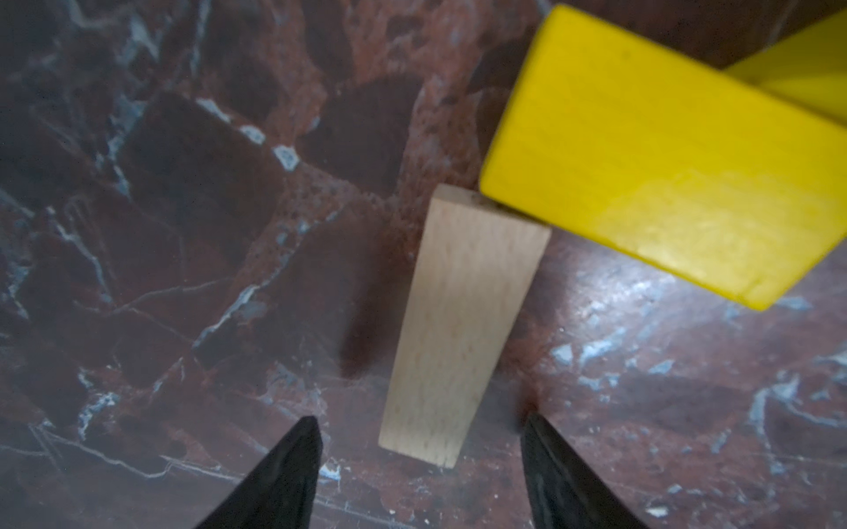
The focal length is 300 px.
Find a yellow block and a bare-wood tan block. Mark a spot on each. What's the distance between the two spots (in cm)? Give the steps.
Yellow block: pixel (642, 151), depth ≈ 4.9 cm
Bare-wood tan block: pixel (483, 245), depth ≈ 6.0 cm
Offset across the image ≈ 2.8 cm
Depth offset = 6.0 − 4.9 = 1.1 cm
Total distance = √(offset across the image² + depth offset²) = √(2.8² + 1.1²) = 3.0 cm
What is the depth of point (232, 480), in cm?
14.5
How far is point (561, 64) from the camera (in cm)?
4.7
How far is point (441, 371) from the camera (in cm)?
7.6
